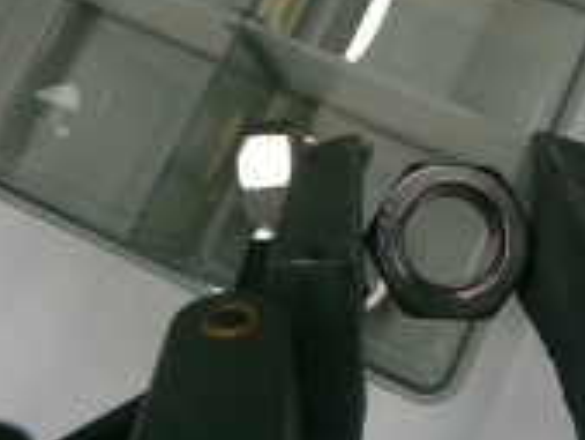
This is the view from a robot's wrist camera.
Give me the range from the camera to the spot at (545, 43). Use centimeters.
17.5 centimeters
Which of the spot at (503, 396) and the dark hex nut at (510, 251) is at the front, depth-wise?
the dark hex nut at (510, 251)
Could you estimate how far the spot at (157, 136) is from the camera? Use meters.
0.191 meters
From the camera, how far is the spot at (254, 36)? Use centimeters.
14.9 centimeters
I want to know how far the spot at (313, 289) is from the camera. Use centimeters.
7.4 centimeters
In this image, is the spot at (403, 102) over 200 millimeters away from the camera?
no
